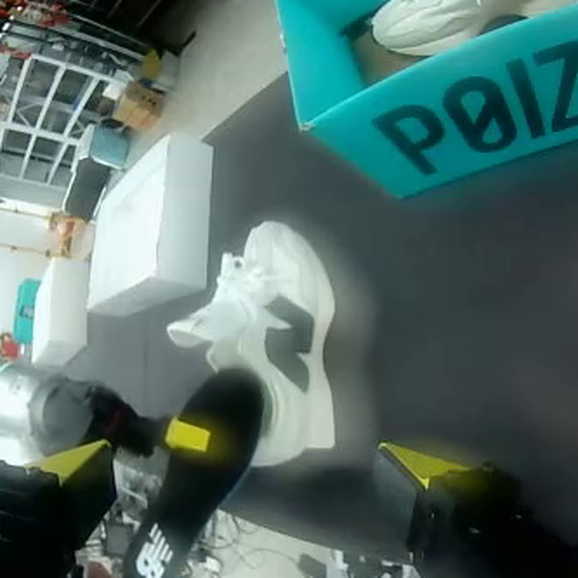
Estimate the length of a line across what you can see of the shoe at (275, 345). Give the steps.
Physical span ~ 23.0 cm
Edge pixels: (222, 265), (334, 433)
Span in the image = sqrt((334 - 222)**2 + (433 - 265)**2) = 202 px
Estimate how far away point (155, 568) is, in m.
0.271
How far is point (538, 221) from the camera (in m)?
0.243
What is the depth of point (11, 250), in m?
3.930
